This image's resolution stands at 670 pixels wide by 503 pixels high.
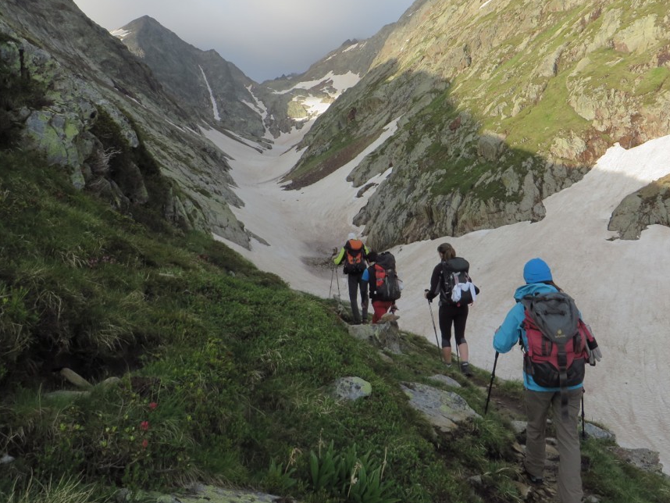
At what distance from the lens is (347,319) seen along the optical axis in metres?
14.5

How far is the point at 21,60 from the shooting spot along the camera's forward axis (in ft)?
36.0

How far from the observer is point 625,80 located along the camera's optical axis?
122ft

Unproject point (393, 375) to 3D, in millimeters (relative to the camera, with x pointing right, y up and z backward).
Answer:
(1295, -2681, -8617)

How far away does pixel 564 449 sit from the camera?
615 centimetres

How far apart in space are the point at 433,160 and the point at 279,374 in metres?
49.7

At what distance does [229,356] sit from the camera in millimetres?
6017

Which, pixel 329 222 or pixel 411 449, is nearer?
pixel 411 449

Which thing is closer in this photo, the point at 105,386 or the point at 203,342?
the point at 105,386

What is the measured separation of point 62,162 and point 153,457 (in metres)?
9.30

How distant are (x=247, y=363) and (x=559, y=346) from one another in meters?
4.85

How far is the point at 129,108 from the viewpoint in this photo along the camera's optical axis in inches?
2786

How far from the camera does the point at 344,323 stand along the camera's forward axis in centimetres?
1098

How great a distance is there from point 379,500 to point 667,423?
1815 centimetres

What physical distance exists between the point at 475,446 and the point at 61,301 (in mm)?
6619

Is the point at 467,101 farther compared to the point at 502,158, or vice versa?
the point at 467,101

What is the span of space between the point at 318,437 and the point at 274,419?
0.67 m

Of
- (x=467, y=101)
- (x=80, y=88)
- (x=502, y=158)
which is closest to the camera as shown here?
(x=80, y=88)

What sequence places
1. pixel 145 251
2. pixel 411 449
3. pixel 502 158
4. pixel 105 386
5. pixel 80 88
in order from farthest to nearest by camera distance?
pixel 502 158 > pixel 80 88 > pixel 145 251 > pixel 411 449 > pixel 105 386

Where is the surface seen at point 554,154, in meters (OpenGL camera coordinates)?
(21.52, 9.53, -37.48)

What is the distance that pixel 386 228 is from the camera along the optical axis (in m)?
49.0

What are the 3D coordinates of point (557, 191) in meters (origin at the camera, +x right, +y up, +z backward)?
(20.44, 5.52, -35.34)

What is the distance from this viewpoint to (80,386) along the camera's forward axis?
4.51 meters
